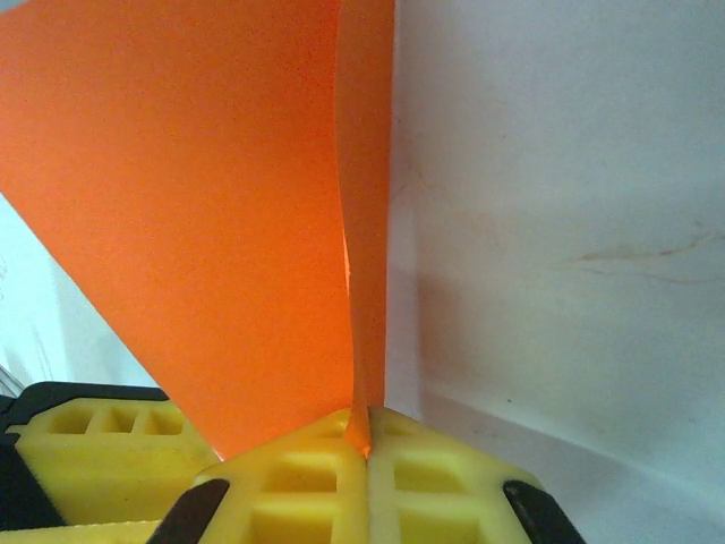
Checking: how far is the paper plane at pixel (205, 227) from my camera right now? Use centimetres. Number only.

12

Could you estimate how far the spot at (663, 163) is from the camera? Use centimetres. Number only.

7

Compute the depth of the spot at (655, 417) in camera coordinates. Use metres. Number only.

0.08

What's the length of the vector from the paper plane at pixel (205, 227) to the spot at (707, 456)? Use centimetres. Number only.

12

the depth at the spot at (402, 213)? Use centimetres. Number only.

10

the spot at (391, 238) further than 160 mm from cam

No.

